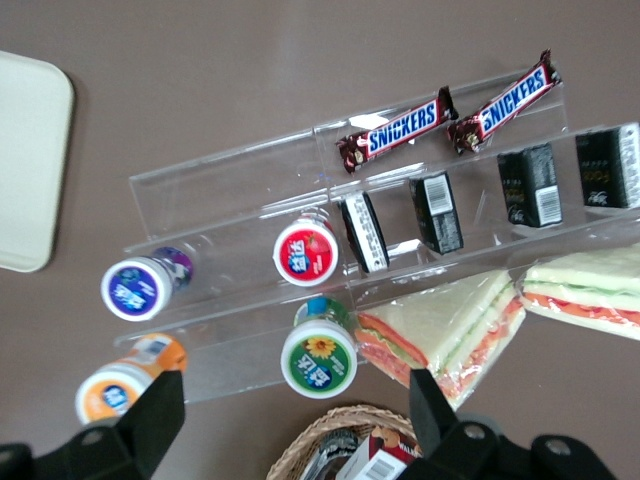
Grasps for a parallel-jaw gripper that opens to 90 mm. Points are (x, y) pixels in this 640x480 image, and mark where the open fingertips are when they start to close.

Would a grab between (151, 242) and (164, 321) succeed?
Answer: Yes

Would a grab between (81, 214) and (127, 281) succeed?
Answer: No

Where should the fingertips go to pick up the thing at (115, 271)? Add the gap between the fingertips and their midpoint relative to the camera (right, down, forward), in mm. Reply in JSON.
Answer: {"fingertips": [[129, 247], [170, 319]], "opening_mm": 78, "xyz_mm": [-166, 41, 364]}

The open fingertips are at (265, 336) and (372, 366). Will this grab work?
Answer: Yes

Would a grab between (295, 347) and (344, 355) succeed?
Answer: No

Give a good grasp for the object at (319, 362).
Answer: [[273, 341], [368, 350]]

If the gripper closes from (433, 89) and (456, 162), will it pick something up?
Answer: Yes

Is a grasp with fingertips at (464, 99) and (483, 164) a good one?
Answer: Yes

